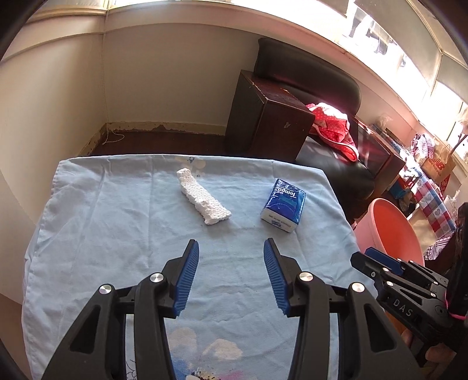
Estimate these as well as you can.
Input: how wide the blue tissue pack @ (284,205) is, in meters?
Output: 0.052
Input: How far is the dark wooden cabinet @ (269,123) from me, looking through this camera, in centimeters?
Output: 52.3
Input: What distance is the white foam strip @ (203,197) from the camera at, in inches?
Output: 9.5
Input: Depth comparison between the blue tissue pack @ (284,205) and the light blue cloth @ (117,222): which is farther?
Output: blue tissue pack
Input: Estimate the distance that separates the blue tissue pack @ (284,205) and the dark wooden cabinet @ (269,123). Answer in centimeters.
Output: 37.5
